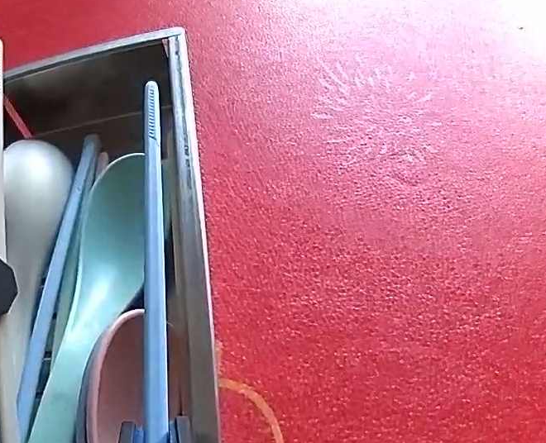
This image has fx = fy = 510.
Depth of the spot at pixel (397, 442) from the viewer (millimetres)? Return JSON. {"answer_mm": 156}
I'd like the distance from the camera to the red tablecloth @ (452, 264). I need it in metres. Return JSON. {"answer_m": 0.190}
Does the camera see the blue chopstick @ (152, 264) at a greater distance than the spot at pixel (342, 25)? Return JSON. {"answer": false}
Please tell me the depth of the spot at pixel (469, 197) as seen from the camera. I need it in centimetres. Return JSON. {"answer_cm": 20.7}
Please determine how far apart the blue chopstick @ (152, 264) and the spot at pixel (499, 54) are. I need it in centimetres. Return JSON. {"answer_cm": 23.0}
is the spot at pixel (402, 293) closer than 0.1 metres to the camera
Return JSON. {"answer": false}
